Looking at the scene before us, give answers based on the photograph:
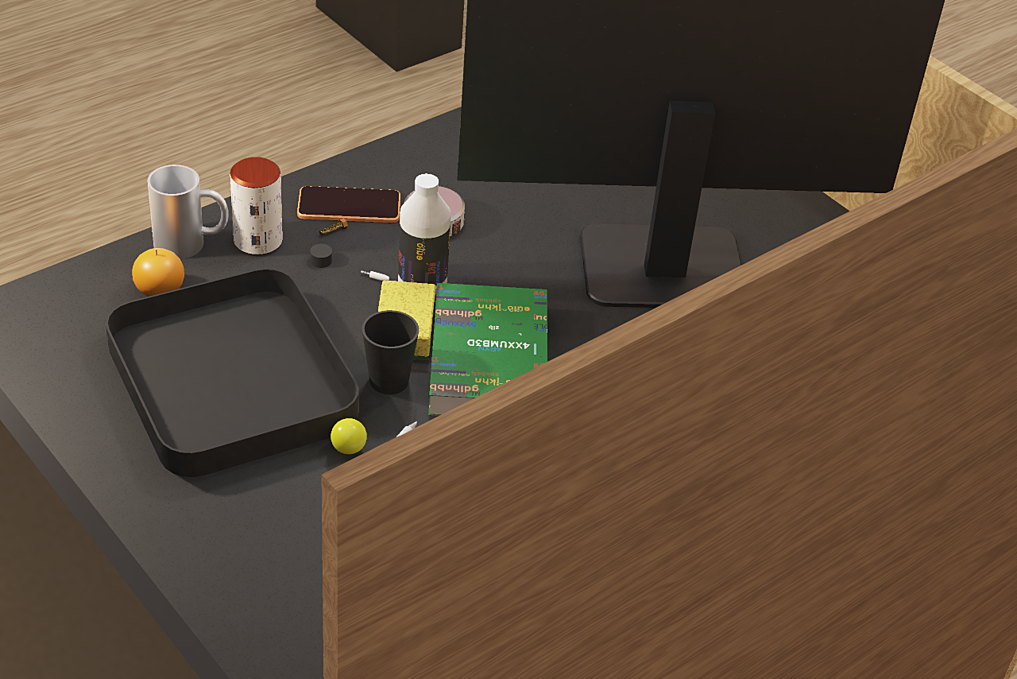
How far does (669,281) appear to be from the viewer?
228.9 centimetres

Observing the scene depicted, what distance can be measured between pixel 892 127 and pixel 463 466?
1.12 meters

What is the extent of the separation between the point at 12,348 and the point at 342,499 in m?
1.06

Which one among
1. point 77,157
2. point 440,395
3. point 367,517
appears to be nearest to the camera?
point 367,517

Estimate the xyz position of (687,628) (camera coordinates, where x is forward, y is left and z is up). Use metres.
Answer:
(1.704, -0.181, -0.292)

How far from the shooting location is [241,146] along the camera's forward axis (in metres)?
3.94

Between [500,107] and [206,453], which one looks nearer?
[206,453]

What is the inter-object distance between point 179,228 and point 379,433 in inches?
16.70

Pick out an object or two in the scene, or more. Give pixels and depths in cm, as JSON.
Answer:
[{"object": "ball", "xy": [349, 436], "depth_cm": 199.5}, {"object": "monitor", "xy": [688, 113], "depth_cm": 211.5}]

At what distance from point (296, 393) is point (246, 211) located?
11.42 inches

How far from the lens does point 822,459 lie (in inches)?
66.01

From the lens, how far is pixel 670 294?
2269mm

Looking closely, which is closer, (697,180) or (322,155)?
(697,180)

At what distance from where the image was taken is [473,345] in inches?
83.86

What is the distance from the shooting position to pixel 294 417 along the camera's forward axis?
2059 mm

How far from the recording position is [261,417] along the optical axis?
205.6 cm

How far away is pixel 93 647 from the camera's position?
5.608 feet

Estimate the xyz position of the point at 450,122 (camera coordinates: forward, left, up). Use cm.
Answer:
(255.0, 8.8, 32.9)
